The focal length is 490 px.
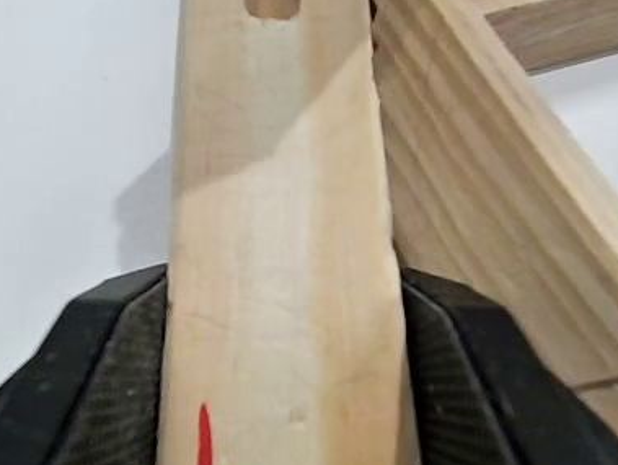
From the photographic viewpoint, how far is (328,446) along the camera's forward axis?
0.238 feet

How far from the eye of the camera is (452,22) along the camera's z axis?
115 mm

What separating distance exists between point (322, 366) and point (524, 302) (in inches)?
1.84

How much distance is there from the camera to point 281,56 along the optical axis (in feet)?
0.34

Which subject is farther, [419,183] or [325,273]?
[419,183]

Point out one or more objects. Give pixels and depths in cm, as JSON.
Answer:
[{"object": "slotted leg", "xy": [282, 219], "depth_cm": 8.8}]

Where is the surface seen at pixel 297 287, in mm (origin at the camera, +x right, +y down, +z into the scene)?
(-2, 9, 83)

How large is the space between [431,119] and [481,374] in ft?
0.24

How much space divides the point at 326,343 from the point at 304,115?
45 millimetres

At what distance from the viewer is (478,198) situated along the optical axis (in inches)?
4.29

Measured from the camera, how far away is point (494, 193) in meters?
0.10

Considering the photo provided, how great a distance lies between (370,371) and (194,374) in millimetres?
28

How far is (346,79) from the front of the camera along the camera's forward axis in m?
0.10

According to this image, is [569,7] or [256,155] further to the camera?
[569,7]

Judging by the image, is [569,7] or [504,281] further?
[569,7]

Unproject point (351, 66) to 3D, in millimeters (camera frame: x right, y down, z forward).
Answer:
(9, -34, 106)

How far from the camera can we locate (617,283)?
0.271 ft

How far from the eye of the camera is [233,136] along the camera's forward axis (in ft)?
0.32
